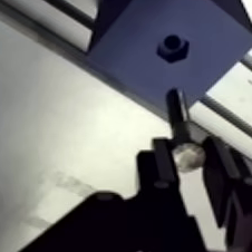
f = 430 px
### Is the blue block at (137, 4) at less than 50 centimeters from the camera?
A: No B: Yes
B

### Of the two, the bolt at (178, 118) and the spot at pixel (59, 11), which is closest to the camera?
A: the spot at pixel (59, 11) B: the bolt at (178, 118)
B

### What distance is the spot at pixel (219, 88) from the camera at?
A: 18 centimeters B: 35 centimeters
B

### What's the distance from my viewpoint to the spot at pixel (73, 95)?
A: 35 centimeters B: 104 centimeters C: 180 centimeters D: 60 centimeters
A

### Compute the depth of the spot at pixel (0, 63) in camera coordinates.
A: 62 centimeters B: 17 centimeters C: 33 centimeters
C

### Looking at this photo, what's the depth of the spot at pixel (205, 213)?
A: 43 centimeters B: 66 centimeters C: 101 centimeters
A

